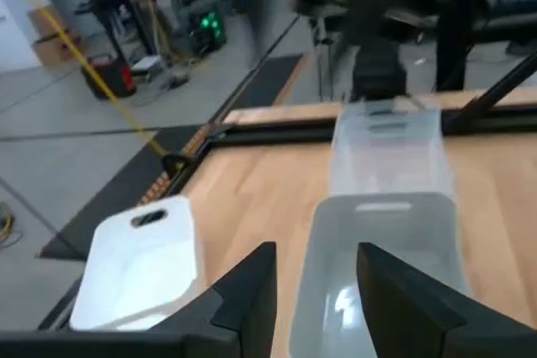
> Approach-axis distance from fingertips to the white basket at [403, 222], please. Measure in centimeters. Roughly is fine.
~25 cm
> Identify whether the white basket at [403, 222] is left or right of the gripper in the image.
right
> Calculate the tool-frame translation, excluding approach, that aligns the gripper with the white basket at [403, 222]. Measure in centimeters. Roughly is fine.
12 cm to the right and 10 cm down
